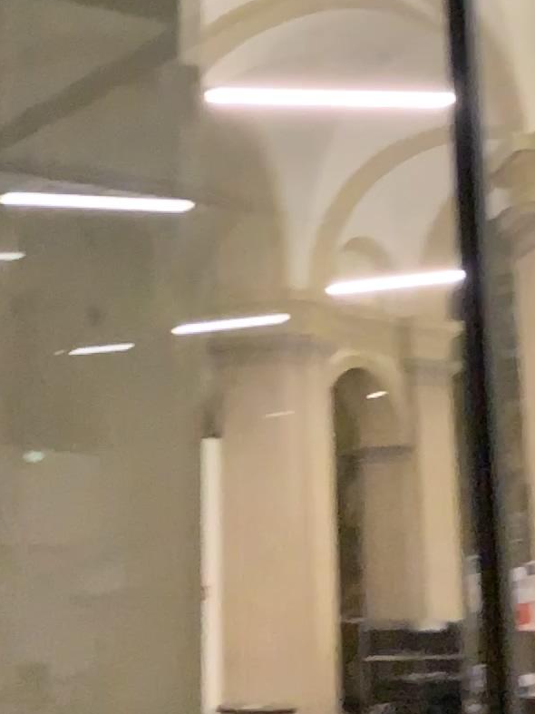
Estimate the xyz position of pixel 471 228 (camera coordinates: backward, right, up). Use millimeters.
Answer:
(-3073, 431, 270)

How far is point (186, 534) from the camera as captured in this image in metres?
3.26

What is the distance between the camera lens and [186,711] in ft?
10.6

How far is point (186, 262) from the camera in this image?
3.36 m

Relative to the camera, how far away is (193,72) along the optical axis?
138 inches

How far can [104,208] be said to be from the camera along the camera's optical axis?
3.05m

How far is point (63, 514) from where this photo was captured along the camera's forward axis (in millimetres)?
2904

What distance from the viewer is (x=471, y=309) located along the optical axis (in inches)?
120

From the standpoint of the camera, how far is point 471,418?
118 inches

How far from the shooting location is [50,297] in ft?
9.63
